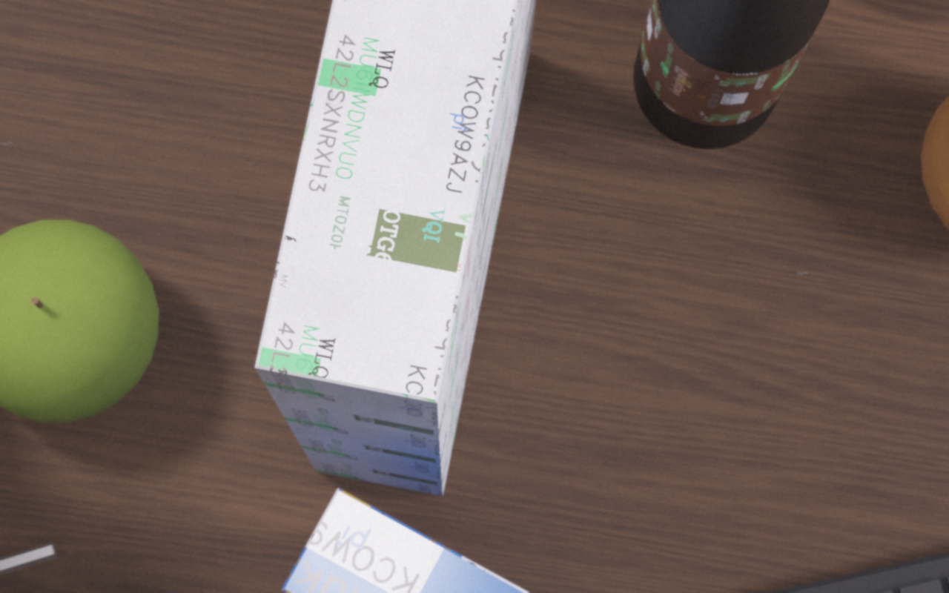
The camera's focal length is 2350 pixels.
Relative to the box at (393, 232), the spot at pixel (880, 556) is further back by 275 mm.
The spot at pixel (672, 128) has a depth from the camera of 938 mm.
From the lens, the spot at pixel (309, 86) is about 957 mm away.
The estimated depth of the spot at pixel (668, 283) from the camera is 944 mm.
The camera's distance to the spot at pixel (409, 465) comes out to 831 mm.
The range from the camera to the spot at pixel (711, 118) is 905 mm.
